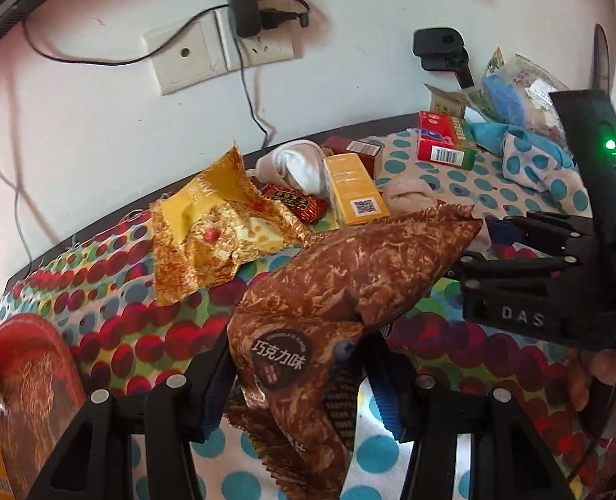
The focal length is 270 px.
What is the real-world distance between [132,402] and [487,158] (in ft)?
1.384

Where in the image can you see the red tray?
(25,375)

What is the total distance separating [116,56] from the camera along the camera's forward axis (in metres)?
0.191

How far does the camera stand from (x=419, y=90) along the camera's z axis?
39.0 centimetres

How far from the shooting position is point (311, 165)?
0.748ft

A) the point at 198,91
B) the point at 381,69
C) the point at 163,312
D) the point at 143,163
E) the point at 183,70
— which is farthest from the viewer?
the point at 381,69

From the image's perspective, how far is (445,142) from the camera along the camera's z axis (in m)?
0.274

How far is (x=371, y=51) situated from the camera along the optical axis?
0.315 metres

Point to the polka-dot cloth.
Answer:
(136, 330)

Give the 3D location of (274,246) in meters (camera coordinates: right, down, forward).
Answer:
(-0.025, -0.003, 0.204)

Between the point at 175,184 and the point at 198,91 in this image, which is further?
the point at 175,184

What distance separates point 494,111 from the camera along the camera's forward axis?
0.314 m

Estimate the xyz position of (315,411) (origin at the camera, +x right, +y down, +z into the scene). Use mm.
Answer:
(2, 45, 67)

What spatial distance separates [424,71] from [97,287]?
1.858 ft

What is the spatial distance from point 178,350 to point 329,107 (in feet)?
1.188

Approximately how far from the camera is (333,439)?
0.221ft

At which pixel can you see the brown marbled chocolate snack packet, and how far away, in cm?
(327,304), 8.8 cm

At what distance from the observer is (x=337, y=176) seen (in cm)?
20.7

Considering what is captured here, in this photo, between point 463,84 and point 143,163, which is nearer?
point 143,163

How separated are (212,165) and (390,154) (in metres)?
0.217
